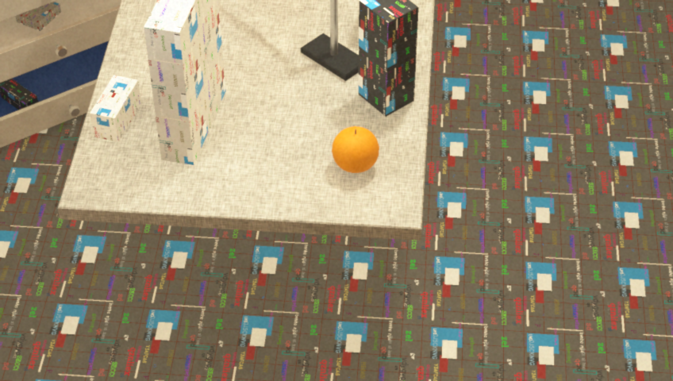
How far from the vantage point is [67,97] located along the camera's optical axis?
11.479ft

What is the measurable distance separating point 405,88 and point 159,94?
0.436 m

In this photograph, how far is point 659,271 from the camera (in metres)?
3.195

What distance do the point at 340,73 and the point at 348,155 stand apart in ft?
0.832

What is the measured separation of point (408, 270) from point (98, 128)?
1.047 metres

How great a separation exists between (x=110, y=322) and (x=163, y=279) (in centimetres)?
16.4

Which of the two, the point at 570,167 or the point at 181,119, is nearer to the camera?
the point at 181,119

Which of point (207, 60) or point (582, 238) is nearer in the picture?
point (207, 60)

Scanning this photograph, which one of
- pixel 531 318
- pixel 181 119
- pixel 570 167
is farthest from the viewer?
pixel 570 167

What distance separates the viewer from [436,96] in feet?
11.860

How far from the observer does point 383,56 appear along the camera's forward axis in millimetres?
2333

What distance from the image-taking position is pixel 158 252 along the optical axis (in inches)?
127.65

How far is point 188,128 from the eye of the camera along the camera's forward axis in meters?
2.279

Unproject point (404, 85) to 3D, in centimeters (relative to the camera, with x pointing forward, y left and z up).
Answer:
(240.2, -11.6, 18.0)

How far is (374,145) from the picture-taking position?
228.9 cm

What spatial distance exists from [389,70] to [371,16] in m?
0.100

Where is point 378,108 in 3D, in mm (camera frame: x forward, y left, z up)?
(2425, -73, 142)

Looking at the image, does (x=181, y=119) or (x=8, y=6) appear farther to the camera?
(x=8, y=6)

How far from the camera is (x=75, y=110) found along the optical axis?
3503 millimetres

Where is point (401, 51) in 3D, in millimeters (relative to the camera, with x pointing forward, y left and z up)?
(2342, -109, 231)

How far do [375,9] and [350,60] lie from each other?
22.0cm

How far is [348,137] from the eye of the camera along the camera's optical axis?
2.283 m

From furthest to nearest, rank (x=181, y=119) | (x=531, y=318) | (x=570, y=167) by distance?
(x=570, y=167), (x=531, y=318), (x=181, y=119)
